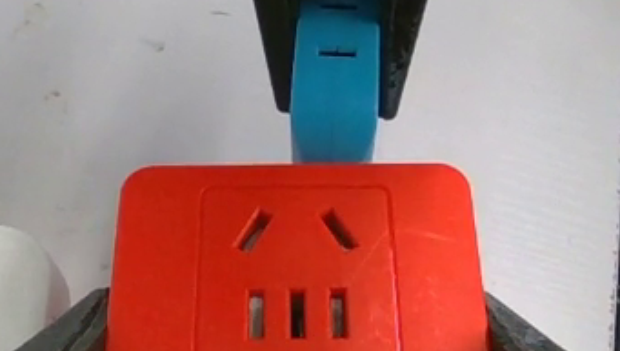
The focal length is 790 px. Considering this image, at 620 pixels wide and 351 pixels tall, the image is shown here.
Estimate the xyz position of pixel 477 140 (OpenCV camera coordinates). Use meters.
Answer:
(0.064, -0.013, 0.304)

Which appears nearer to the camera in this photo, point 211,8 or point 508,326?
point 508,326

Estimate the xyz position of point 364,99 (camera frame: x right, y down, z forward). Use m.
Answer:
(0.010, -0.015, 0.153)

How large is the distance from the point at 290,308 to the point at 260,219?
0.054ft

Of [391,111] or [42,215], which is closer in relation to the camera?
[391,111]

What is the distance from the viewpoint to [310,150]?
15.6cm

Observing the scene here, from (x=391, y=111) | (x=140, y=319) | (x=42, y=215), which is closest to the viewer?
(x=140, y=319)

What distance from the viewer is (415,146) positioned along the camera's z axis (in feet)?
0.984

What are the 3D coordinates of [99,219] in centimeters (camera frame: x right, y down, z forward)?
(-7.2, 1.5, 27.0)

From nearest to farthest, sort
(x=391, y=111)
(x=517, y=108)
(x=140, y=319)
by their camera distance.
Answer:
(x=140, y=319)
(x=391, y=111)
(x=517, y=108)

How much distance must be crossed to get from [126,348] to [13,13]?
23.5 cm

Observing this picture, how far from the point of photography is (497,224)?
0.286 m

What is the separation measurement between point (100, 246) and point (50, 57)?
3.30 inches

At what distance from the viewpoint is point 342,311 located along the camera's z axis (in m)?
0.118

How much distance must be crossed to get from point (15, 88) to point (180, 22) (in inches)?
2.71

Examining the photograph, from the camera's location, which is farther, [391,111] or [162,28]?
[162,28]

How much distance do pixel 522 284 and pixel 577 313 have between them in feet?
0.069

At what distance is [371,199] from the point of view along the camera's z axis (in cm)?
12.6

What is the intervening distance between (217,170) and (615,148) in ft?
0.741

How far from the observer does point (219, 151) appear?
0.948 feet

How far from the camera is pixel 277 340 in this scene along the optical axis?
0.114m

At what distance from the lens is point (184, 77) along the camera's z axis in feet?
1.001

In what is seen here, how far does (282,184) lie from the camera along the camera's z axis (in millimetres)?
128
